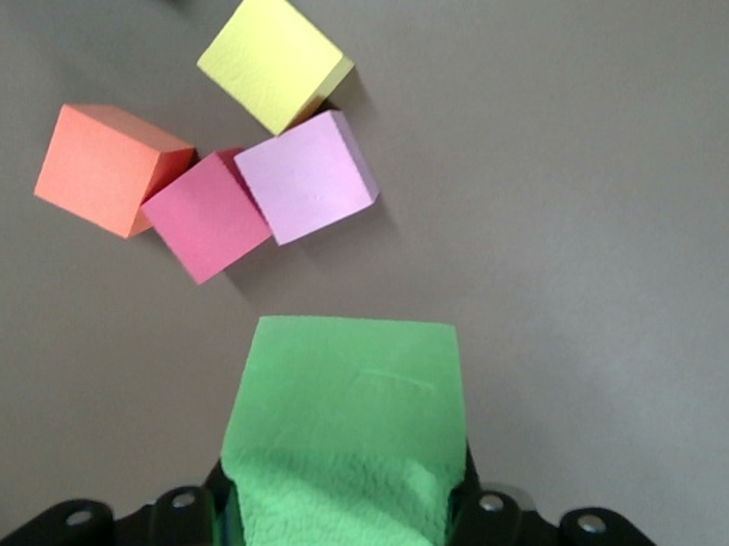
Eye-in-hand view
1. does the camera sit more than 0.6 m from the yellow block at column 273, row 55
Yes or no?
no
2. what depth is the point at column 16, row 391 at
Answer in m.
0.445 m
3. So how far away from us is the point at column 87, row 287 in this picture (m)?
0.416 m
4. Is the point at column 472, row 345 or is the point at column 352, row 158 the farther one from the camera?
the point at column 472, row 345
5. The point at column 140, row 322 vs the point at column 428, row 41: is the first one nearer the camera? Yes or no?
no
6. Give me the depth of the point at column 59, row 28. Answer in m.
0.367 m
